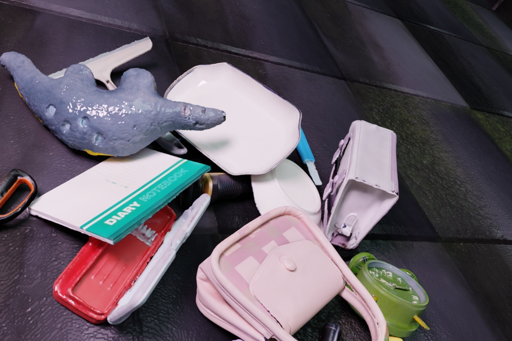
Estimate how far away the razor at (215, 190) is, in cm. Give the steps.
Opposite edges: (178, 196), (250, 181)
Real size across the line of sight ~ 11.8 cm
Apparent size = sqrt((250 - 178)**2 + (196 - 181)**2) = 74 px
Focal length ~ 460 px
Depth = focal length * real size / apparent size = 460 * 11.8 / 74 = 73.4 cm
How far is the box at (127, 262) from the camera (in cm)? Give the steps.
Opposite edges: (204, 194), (99, 323)
Real size across the line of sight ~ 20.5 cm
Apparent size = sqrt((204 - 99)**2 + (323 - 194)**2) = 166 px
Depth = focal length * real size / apparent size = 460 * 20.5 / 166 = 56.8 cm
